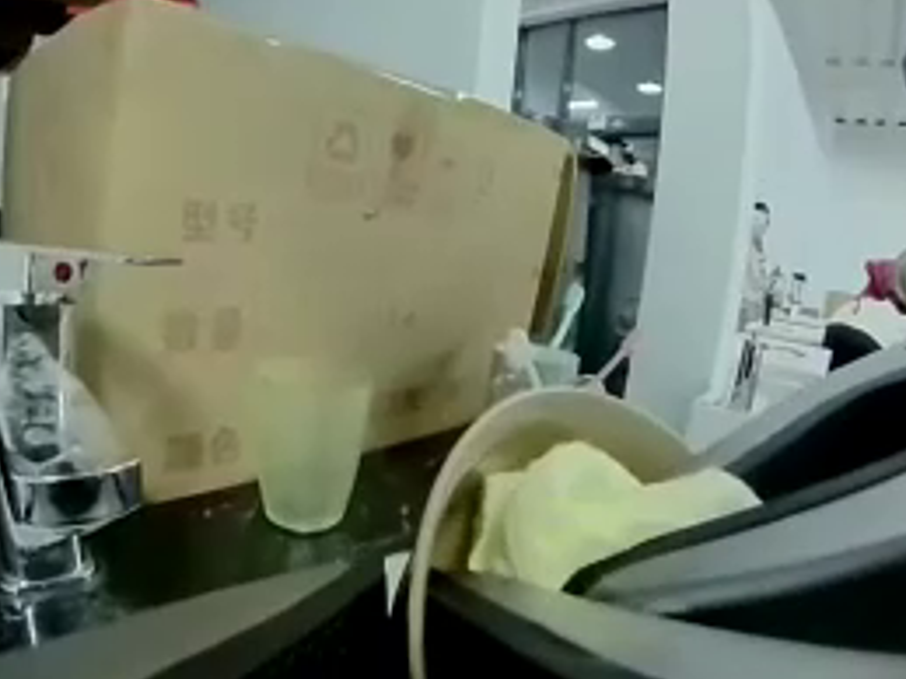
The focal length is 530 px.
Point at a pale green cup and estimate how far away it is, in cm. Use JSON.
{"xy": [313, 439], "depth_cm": 30.7}
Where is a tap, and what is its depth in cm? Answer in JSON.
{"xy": [36, 418], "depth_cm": 16.7}
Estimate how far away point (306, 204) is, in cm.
37.6
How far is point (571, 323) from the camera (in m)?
0.529
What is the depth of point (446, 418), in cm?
56.5
